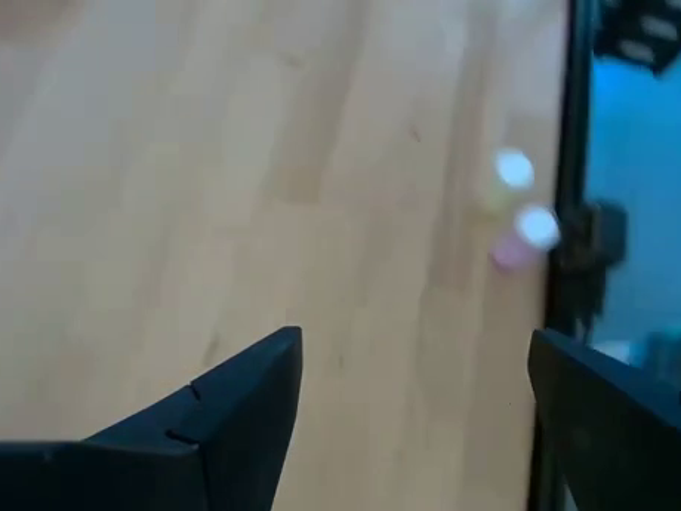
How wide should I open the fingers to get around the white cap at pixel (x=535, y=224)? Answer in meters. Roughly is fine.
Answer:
around 0.03 meters
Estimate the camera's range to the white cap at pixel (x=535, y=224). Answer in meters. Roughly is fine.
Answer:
around 0.33 meters
